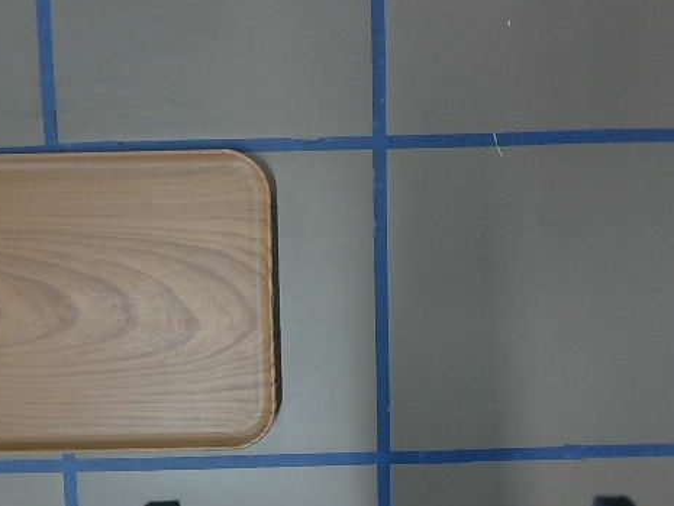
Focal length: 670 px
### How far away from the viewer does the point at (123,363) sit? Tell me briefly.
507 mm from the camera.

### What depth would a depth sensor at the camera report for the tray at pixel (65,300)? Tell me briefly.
Roughly 504 mm.

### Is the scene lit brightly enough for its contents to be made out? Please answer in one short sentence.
Yes, the lighting is somewhat subdued, but the contents are clearly visible.

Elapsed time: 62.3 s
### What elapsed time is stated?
62.3 seconds

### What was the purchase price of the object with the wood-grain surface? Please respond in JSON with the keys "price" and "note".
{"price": null, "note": "The price cannot be determined from the photo."}

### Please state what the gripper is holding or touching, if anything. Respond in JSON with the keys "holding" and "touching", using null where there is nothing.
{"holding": null, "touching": null}

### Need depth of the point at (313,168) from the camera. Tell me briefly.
Maybe 503 mm.

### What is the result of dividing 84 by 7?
The result is 12.

